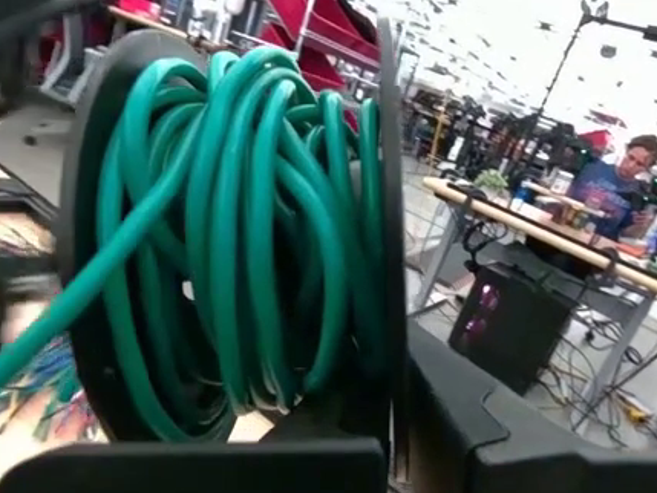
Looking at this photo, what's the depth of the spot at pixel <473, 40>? about 4825 mm
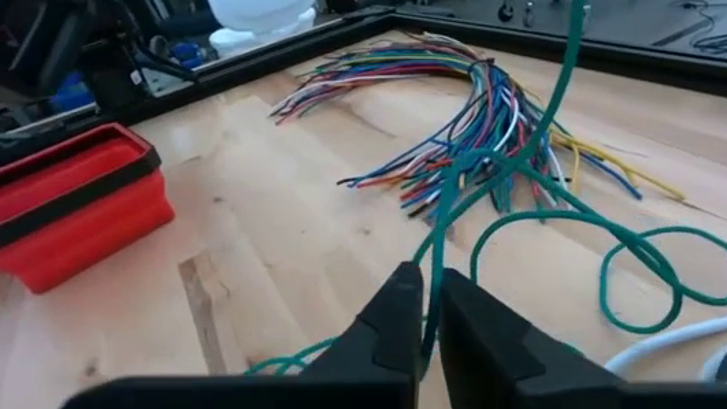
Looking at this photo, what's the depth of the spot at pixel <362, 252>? about 243 mm
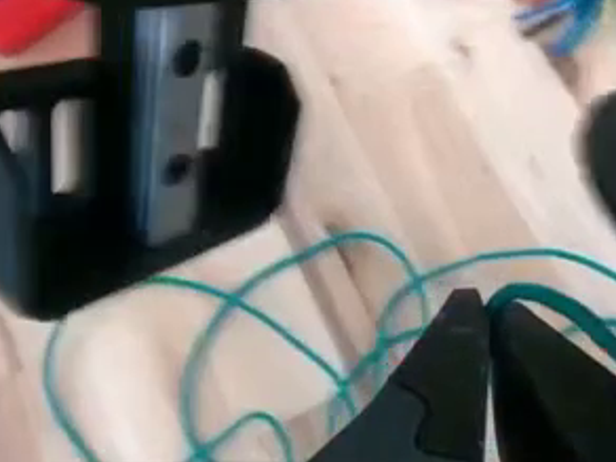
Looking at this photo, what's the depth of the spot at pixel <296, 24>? about 307 mm
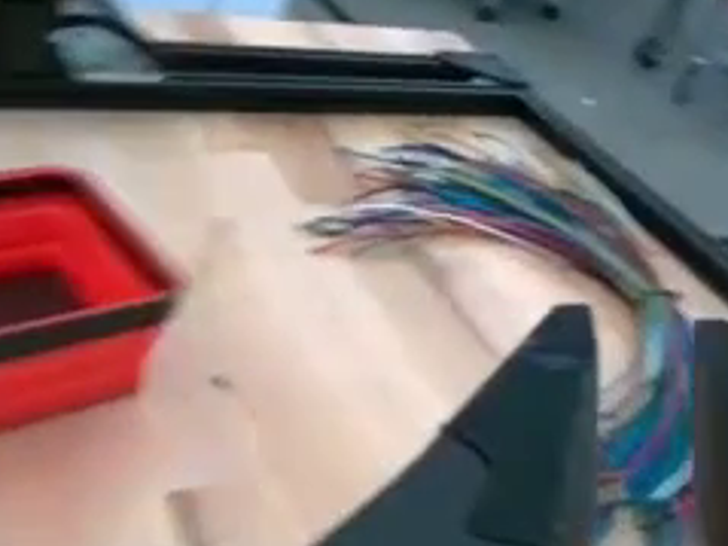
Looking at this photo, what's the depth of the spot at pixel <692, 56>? about 3438 mm
